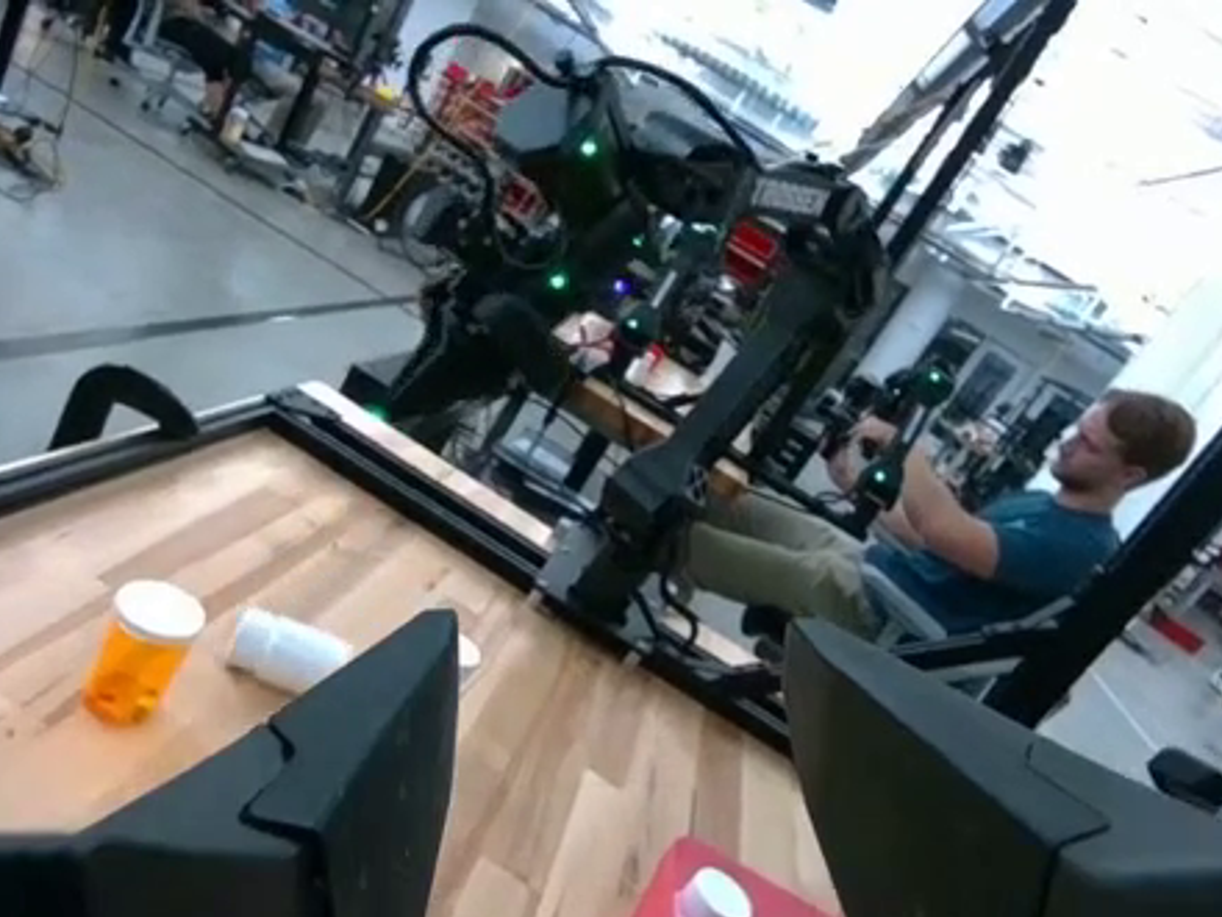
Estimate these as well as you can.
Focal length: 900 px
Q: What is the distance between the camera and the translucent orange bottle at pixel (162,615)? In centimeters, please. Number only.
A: 45.9
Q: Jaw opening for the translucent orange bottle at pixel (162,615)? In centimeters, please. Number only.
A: 3.8
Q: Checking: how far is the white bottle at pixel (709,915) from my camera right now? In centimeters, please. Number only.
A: 48.1
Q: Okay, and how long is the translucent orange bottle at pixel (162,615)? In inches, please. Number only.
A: 3.0
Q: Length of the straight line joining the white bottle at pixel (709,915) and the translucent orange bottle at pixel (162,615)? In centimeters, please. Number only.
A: 32.8
